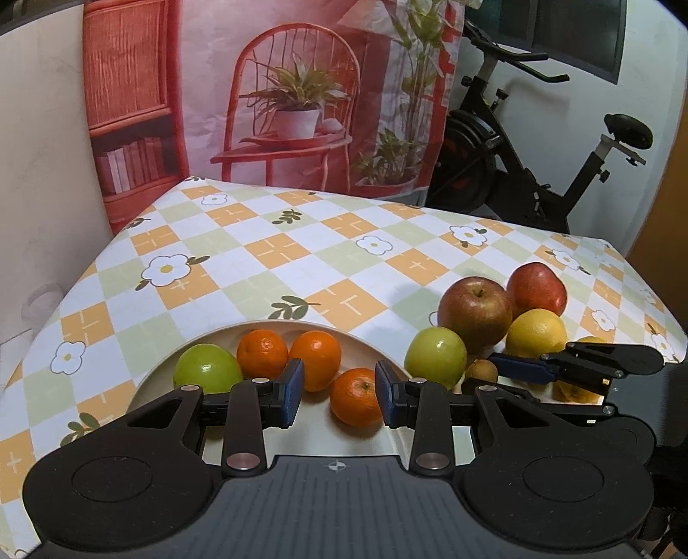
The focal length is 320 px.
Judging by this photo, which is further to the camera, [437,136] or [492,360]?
[437,136]

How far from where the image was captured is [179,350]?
201mm

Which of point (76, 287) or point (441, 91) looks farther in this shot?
point (441, 91)

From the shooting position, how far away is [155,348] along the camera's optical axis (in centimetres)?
23.1

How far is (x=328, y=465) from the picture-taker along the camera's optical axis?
6.0 cm

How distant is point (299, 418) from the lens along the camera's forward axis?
0.655 ft

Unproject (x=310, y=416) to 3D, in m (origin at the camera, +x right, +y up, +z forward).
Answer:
(-0.018, -0.083, 0.202)

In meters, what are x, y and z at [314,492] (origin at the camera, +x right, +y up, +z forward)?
(-0.004, -0.038, 0.052)

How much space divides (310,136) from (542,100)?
1139 mm

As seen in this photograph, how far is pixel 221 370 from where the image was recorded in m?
0.18

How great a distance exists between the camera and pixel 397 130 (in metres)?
1.04

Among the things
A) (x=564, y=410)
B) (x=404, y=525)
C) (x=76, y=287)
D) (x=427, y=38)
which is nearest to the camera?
(x=404, y=525)

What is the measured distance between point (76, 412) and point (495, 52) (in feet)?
4.45

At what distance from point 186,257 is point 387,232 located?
247 mm

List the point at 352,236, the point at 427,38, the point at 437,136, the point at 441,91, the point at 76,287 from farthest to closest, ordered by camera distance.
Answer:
the point at 437,136, the point at 441,91, the point at 427,38, the point at 352,236, the point at 76,287

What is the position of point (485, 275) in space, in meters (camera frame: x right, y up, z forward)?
(0.178, 0.018, 0.358)

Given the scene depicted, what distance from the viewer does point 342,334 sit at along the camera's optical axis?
229 mm

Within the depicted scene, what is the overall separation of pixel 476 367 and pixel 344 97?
2.872 feet

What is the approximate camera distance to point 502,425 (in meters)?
0.07

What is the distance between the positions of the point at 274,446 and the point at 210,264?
0.685 feet

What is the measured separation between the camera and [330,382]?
0.22 meters

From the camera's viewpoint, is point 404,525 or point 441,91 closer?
point 404,525

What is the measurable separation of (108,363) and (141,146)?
1.818ft
